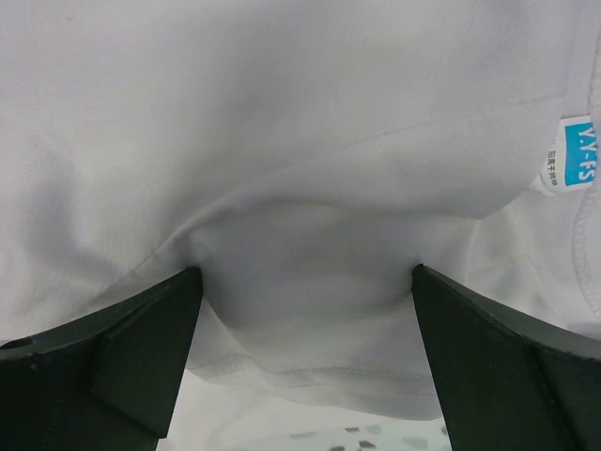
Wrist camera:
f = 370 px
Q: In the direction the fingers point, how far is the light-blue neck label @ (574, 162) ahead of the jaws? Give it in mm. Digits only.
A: 19
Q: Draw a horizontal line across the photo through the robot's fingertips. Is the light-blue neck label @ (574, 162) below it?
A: no
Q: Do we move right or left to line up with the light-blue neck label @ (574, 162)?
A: right
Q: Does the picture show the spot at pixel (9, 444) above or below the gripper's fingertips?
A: below
